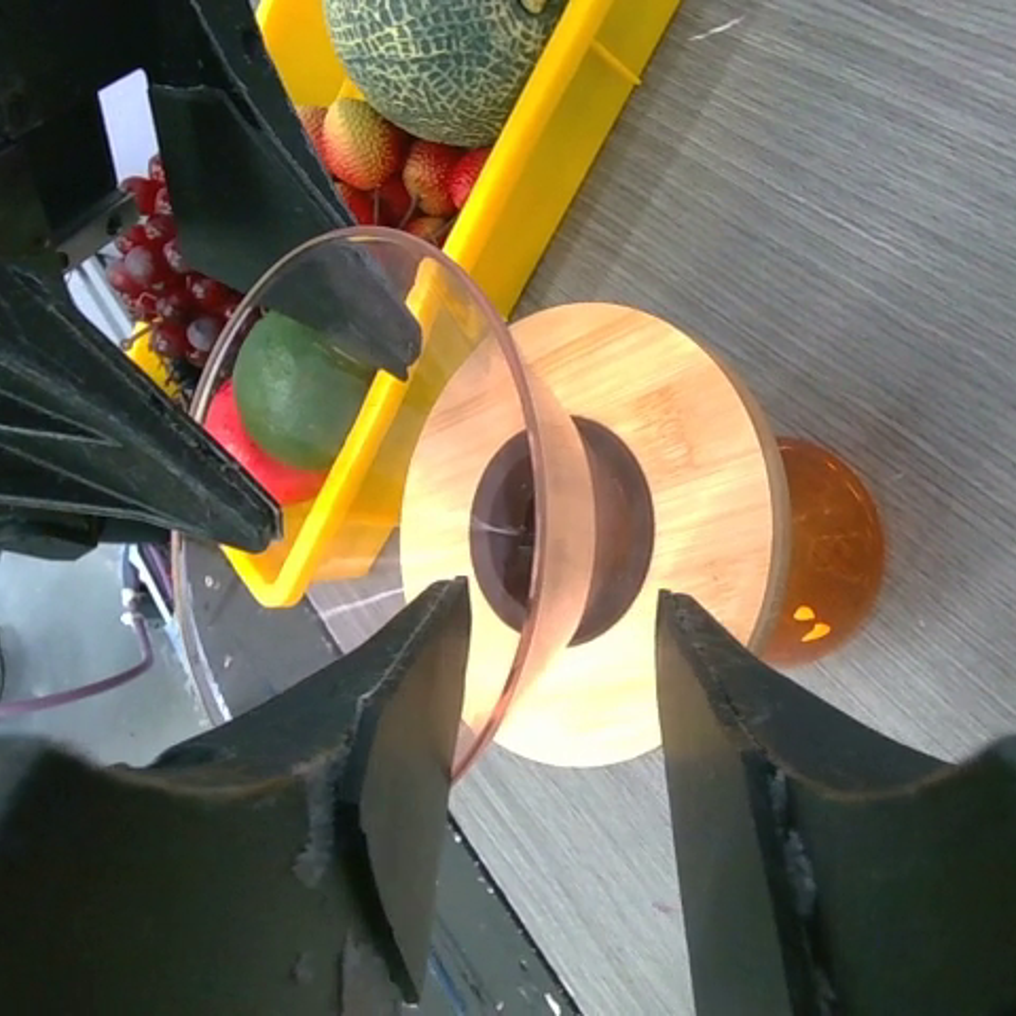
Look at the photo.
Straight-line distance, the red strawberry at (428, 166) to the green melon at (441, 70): 7.2 centimetres.
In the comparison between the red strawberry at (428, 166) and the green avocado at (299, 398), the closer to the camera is the green avocado.
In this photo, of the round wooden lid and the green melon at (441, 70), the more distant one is the green melon.
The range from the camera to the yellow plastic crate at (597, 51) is 34.5 centimetres.
